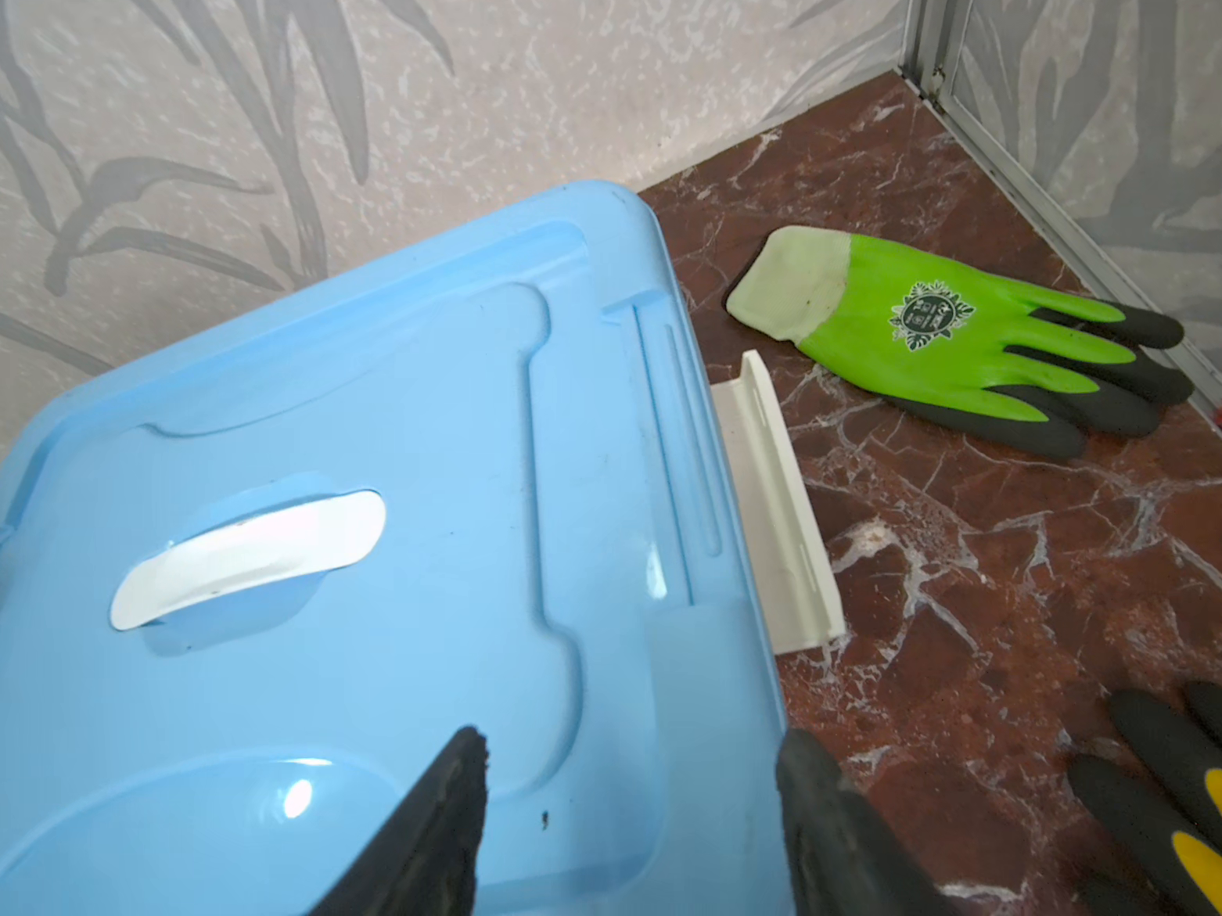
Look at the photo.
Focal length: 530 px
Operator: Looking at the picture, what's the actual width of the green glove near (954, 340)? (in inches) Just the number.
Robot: 3.7
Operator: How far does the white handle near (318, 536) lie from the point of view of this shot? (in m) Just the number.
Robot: 0.181
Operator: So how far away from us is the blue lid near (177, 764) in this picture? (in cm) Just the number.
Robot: 16.2
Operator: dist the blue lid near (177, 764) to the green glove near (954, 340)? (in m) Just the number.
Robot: 0.390
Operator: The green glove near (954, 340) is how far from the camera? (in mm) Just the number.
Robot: 308
